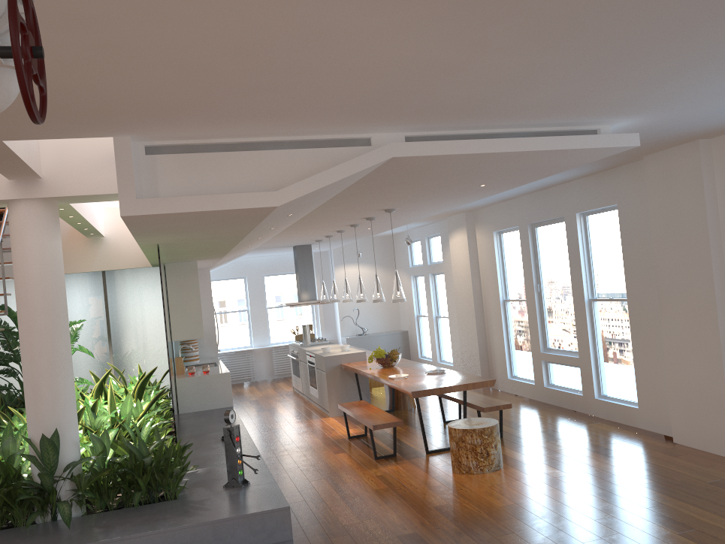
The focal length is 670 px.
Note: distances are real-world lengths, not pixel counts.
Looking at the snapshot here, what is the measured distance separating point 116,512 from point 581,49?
408 cm

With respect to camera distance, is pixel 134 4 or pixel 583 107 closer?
pixel 134 4

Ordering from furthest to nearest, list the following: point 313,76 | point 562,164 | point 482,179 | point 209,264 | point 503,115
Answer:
point 209,264 > point 482,179 > point 562,164 > point 503,115 > point 313,76

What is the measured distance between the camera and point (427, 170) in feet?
15.5

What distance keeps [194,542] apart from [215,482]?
0.92 m

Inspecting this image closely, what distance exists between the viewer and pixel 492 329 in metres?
9.93

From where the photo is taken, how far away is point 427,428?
783 centimetres

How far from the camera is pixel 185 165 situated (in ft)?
12.8

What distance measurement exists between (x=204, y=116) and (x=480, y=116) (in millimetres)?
1647

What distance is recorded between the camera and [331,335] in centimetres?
1402

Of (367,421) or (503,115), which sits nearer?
(503,115)

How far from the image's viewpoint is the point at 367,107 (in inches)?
140

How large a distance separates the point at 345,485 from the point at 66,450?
2401 mm

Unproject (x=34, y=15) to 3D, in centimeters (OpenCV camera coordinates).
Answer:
(-64, -50, 131)

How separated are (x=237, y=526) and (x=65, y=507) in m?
1.14

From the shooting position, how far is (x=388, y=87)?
325cm

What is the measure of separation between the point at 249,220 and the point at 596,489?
11.0ft

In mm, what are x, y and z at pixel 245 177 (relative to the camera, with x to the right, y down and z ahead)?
(-702, -564, 3986)

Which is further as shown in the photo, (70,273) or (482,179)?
(70,273)

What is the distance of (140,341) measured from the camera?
8.86 metres

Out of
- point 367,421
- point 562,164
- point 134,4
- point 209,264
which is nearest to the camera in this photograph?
point 134,4

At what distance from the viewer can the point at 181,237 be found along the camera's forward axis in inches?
206

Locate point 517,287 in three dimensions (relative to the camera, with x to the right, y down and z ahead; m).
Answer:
(2.17, 0.22, 9.34)
